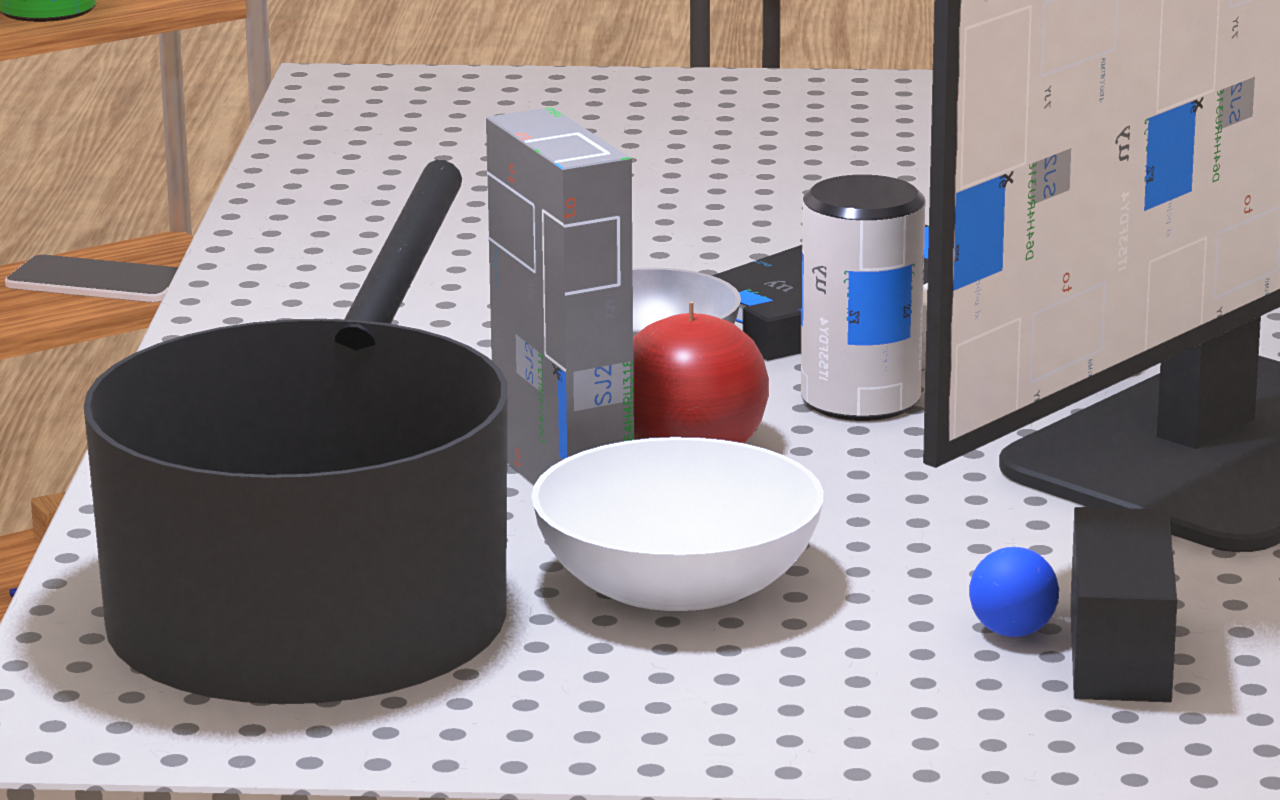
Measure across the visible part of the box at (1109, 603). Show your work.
True span: about 4.8 cm
Endpoints: (1070, 602), (1176, 606)
Span in pixels = sqrt((1176 - 1070)^2 + (606 - 602)^2) = 106 px
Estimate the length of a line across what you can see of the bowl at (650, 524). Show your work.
True span: about 13.4 cm
Endpoints: (537, 524), (816, 524)
Span in pixels = 816 - 537 = 279 px
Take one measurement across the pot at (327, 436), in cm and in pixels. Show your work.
True span: about 19.5 cm
Endpoints: (89, 459), (507, 419)
Span in pixels = sqrt((507 - 89)^2 + (459 - 419)^2) = 420 px
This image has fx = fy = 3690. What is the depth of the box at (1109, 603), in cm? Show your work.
Distance = focal length * true span / span in pixels = 3690 * 4.8 / 106 = 167.1 cm
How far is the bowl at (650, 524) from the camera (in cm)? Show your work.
Distance = focal length * true span / span in pixels = 3690 * 13.4 / 279 = 177.2 cm
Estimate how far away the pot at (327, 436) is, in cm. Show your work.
Distance = focal length * true span / span in pixels = 3690 * 19.5 / 420 = 171.3 cm
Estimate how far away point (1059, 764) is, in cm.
164.0
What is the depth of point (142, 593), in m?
1.708
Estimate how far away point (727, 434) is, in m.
1.929
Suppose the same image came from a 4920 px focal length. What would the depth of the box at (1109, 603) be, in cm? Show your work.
Distance = focal length * true span / span in pixels = 4920 * 4.8 / 106 = 222.8 cm
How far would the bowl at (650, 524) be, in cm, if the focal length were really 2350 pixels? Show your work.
Distance = focal length * true span / span in pixels = 2350 * 13.4 / 279 = 112.9 cm
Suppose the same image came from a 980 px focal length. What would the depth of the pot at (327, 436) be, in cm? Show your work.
Distance = focal length * true span / span in pixels = 980 * 19.5 / 420 = 45.5 cm
